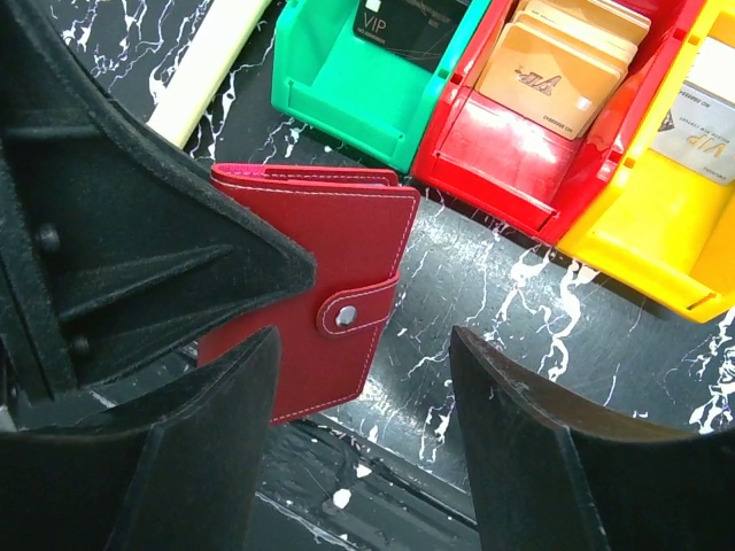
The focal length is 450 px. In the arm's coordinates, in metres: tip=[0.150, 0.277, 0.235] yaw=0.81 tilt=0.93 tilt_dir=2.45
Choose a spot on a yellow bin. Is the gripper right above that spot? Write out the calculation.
Yellow bin: pixel (657, 230)
Where the gripper would land: (374, 332)
Error right in the image: about 0.209 m
Error up in the image: about 0.073 m
Image right, in the arm's axes = (cos(yaw), sin(yaw)) = (cos(0.81), sin(0.81)) = (0.689, 0.724)
Image up, in the arm's axes = (-sin(yaw), cos(yaw)) = (-0.724, 0.689)
Move = error right * image right + error up * image up = 0.209 * (0.689, 0.724) + 0.073 * (-0.724, 0.689) = (0.091, 0.202) m
Goal = tip + move = (0.150, 0.277) + (0.091, 0.202) = (0.241, 0.479) m
Length of the move = sqrt(0.091^2 + 0.202^2) = 0.222 m
Lined up (within 0.02 m)? 0.222 >= 0.02, so no
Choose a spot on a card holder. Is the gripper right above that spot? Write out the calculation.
Card holder: pixel (350, 217)
Where the gripper would land: (374, 332)
Error right in the image: about -0.006 m
Error up in the image: about 0.043 m
Image right, in the arm's axes = (cos(yaw), sin(yaw)) = (cos(0.81), sin(0.81)) = (0.689, 0.724)
Image up, in the arm's axes = (-sin(yaw), cos(yaw)) = (-0.724, 0.689)
Move = error right * image right + error up * image up = -0.006 * (0.689, 0.724) + 0.043 * (-0.724, 0.689) = (-0.035, 0.025) m
Goal = tip + move = (0.150, 0.277) + (-0.035, 0.025) = (0.115, 0.302) m
Length of the move = sqrt((-0.035)^2 + 0.025^2) = 0.043 m
Lined up (within 0.02 m)? 0.043 >= 0.02, so no
